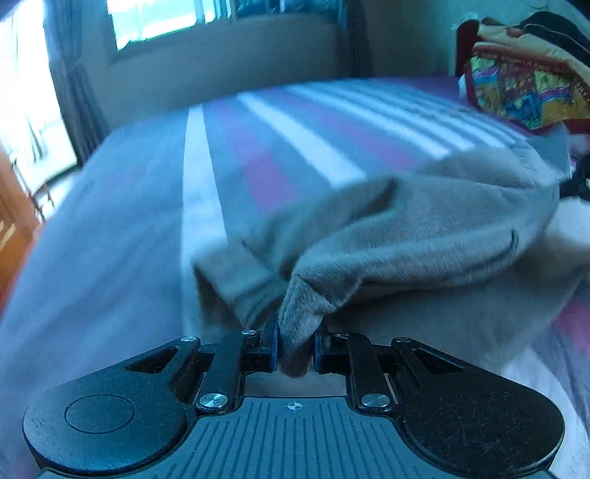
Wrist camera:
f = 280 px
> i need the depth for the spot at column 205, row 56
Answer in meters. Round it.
1.3
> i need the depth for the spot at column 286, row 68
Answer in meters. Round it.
1.5
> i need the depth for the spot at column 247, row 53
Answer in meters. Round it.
1.4
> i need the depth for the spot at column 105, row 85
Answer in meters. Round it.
1.1
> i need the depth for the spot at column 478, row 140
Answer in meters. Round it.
0.5
